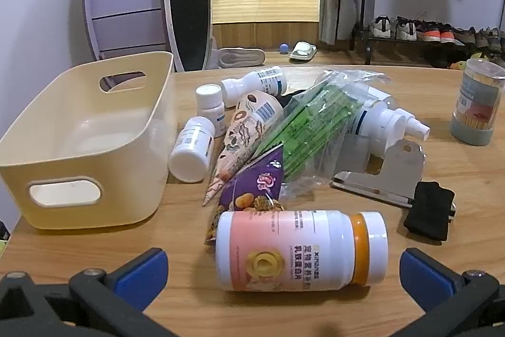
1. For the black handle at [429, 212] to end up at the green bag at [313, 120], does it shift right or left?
left
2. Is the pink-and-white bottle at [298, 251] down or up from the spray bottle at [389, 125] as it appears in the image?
down
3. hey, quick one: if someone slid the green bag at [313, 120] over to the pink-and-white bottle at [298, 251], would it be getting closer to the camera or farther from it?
closer
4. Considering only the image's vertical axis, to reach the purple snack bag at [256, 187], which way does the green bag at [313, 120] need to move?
down
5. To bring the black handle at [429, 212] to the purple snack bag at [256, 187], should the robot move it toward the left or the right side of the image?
left
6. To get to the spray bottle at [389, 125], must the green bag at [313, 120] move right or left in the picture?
right
